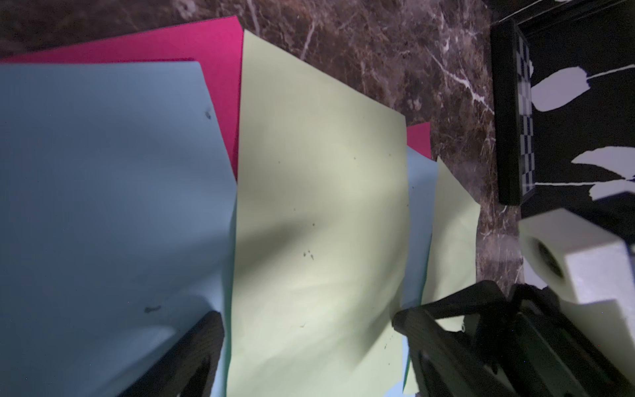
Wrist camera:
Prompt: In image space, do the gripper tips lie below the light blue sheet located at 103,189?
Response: Yes.

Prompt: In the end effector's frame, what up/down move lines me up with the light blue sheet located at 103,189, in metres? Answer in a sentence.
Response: In gripper coordinates, the vertical correction needed to align with the light blue sheet located at 103,189 is 0.055 metres up.

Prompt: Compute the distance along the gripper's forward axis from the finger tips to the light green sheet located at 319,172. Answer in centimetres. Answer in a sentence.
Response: Along the tool axis, the light green sheet located at 319,172 sits beyond the tool tip by 5.9 centimetres.

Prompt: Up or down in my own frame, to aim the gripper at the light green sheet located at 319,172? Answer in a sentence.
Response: For pointing at the light green sheet located at 319,172, the required vertical shift in the end effector's frame is up.

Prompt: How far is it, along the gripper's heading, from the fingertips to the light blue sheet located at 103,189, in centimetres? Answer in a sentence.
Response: In the gripper's forward direction, the gap from the tips to the light blue sheet located at 103,189 measures 0.6 centimetres.

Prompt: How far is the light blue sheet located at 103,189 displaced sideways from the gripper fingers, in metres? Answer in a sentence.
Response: The off-center distance of the light blue sheet located at 103,189 from the gripper centerline is 0.071 metres left.

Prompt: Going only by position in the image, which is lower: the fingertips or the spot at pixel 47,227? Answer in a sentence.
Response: In the image, the fingertips appear lower than the spot at pixel 47,227.

